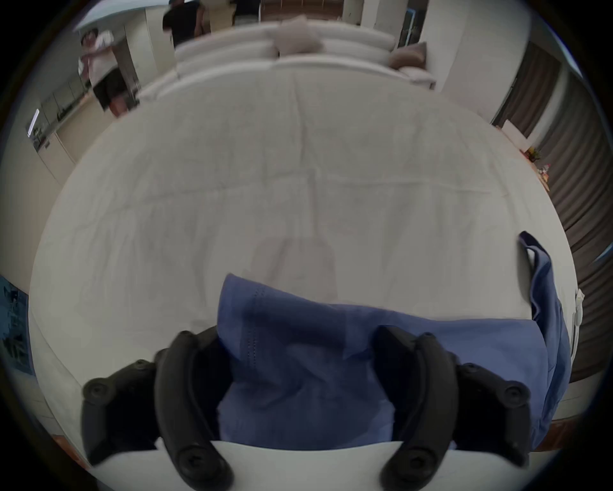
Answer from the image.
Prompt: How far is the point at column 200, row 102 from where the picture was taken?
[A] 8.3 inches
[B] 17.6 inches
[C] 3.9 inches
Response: A

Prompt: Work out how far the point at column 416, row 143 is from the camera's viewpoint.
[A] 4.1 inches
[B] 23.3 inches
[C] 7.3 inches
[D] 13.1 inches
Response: C

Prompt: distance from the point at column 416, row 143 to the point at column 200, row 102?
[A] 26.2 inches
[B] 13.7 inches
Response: B

